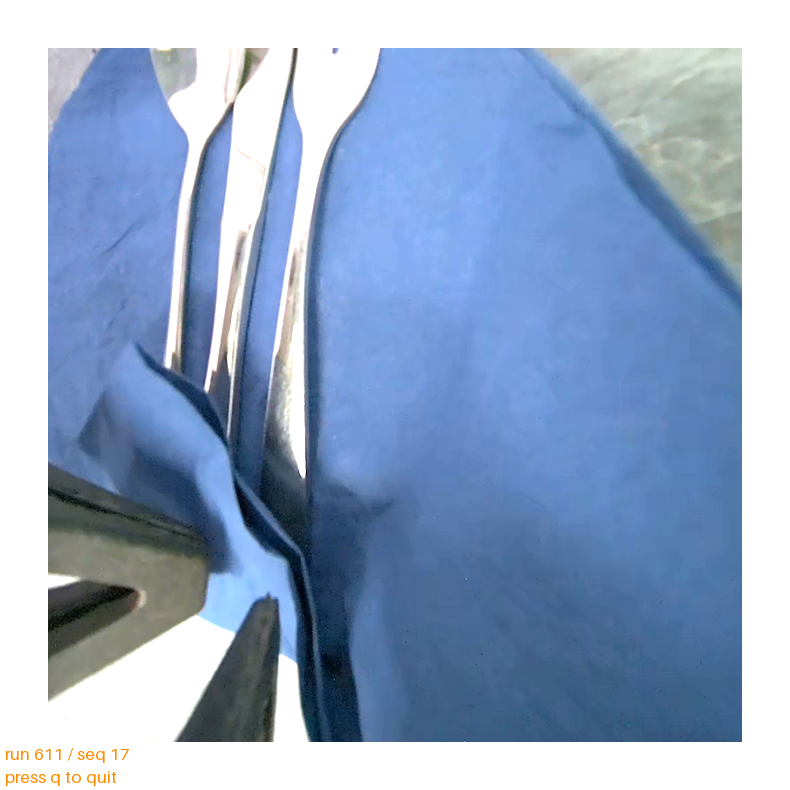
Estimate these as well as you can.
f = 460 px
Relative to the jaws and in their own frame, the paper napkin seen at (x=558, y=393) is 0.05 meters to the right, 0.04 meters up and 0.02 meters forward.
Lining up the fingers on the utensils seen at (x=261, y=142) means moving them 0.02 meters to the left and 0.08 meters up.
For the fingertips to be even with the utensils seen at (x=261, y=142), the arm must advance 0.07 meters.
